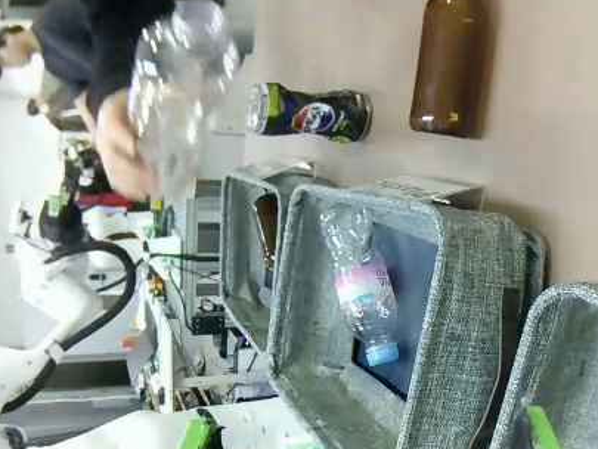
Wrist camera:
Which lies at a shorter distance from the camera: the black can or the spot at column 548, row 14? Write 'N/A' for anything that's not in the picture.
spot at column 548, row 14

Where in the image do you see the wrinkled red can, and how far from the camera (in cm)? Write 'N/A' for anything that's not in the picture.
N/A

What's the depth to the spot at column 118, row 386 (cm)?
546.3

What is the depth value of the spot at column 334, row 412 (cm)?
50.2

